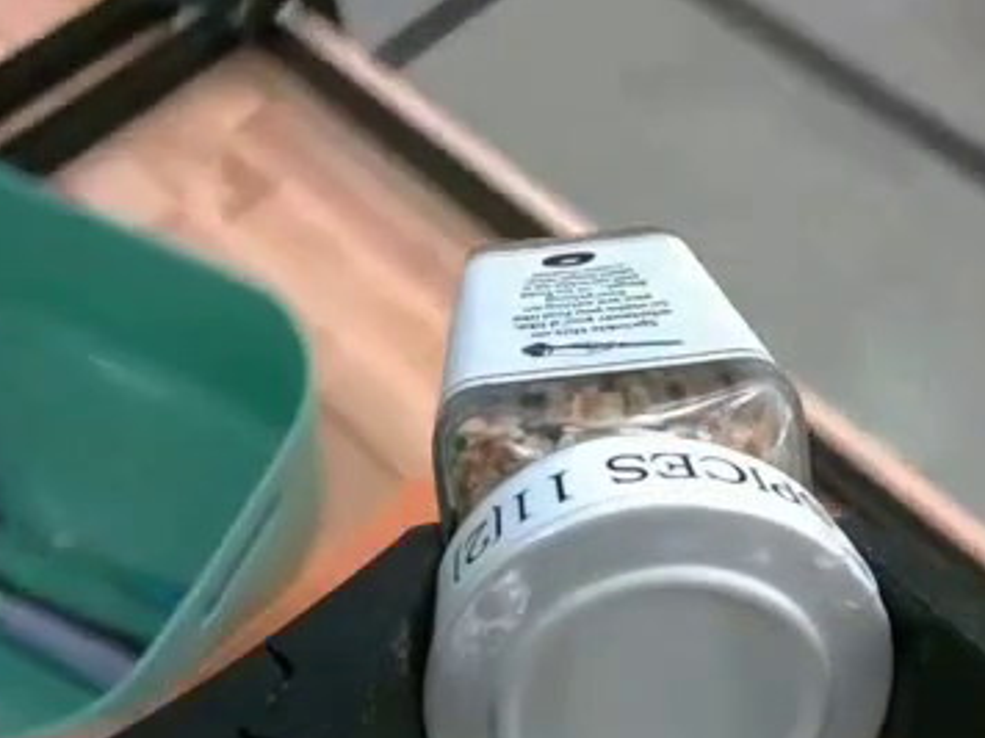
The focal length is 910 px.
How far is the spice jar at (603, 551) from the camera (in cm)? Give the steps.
Physical span ≈ 3.9 cm
Edge pixels: (446, 551), (856, 551)
Span in the image = 856 - 446 = 410 px
Depth = focal length * physical span / span in the image = 910 * 3.9 / 410 = 8.7 cm
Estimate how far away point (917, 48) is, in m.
1.850
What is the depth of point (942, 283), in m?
1.618
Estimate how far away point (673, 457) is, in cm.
8.9
